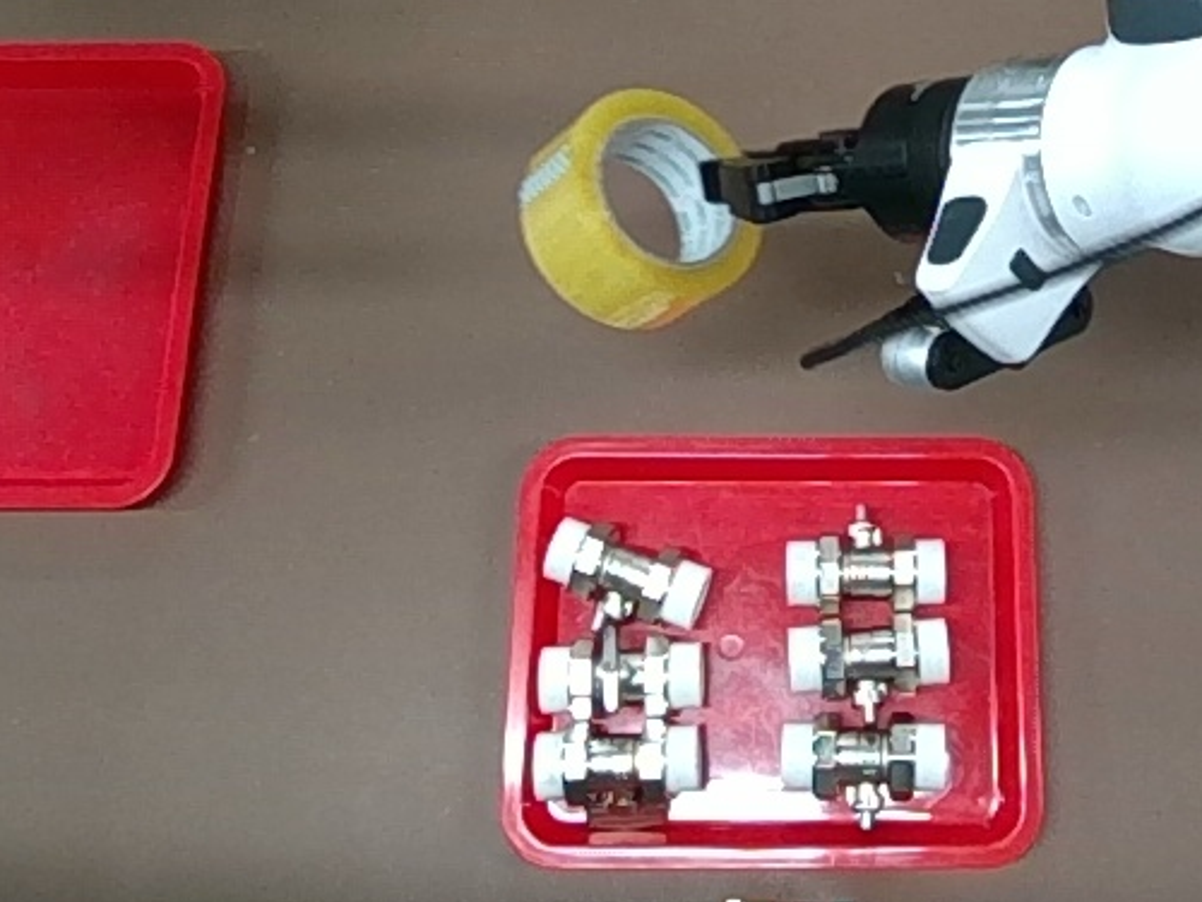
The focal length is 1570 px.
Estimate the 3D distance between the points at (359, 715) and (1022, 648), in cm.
42.8
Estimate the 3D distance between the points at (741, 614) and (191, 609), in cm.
36.1
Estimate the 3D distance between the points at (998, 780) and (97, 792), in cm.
57.2
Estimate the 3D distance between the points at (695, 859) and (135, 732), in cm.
37.2
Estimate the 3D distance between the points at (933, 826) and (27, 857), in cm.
56.7
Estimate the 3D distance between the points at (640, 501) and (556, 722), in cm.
15.1
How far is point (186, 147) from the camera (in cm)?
112.0
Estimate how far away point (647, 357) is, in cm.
108.8
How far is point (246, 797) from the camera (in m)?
0.993
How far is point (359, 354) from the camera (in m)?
1.086
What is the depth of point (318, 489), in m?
1.058
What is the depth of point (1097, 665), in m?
1.023
